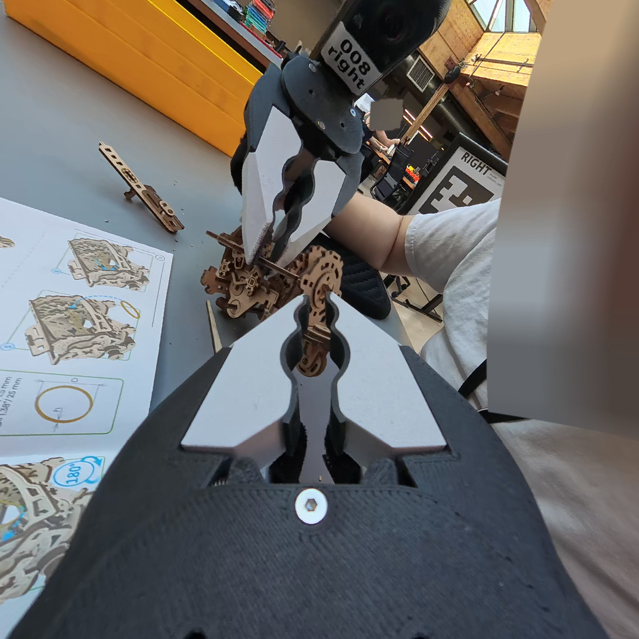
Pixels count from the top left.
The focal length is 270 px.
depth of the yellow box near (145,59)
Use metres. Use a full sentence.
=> The yellow box near (145,59) is at a depth of 0.334 metres.
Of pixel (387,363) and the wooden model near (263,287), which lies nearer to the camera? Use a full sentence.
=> Between pixel (387,363) and the wooden model near (263,287), the one that comes first in depth is pixel (387,363).
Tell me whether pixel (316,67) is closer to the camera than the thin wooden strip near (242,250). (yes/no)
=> No.
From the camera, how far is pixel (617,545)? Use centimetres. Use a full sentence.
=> The z-distance from the camera to pixel (617,545) is 17.1 centimetres.
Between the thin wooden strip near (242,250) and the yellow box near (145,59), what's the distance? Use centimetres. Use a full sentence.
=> Taking depth into account, the thin wooden strip near (242,250) and the yellow box near (145,59) are 36.8 centimetres apart.
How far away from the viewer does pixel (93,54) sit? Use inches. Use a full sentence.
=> Pixel (93,54) lies at roughly 12.9 inches from the camera.
